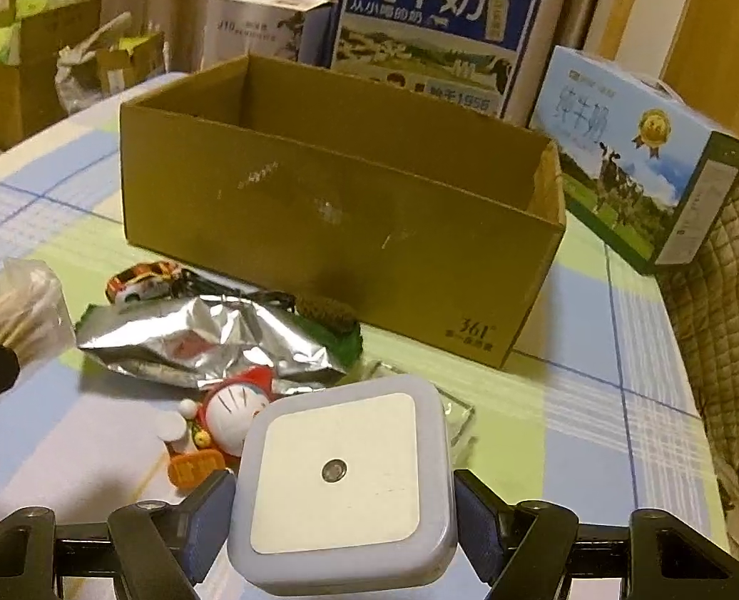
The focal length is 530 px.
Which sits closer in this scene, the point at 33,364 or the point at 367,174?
the point at 33,364

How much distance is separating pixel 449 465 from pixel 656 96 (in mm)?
594

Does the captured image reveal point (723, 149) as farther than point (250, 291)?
Yes

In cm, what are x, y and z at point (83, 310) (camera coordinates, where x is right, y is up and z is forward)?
(-21.2, -0.4, 35.8)

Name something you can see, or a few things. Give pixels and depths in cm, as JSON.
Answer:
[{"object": "smooth white plastic night light", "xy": [340, 487], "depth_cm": 12.4}]

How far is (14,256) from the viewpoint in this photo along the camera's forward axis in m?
0.391

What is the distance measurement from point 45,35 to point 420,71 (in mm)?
1048

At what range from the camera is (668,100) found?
534 millimetres

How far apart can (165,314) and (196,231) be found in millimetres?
114

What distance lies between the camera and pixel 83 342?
28.6 centimetres

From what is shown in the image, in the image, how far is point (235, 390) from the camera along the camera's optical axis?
0.271 metres

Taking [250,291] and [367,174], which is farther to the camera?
[250,291]

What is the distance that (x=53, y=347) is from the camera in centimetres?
18.2

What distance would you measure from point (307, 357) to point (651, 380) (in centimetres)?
32.0

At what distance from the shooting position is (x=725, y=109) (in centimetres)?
64.4

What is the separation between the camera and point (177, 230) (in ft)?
1.348

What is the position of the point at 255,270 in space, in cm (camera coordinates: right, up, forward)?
(-8.9, 2.4, 41.2)

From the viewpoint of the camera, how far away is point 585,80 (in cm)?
62.5
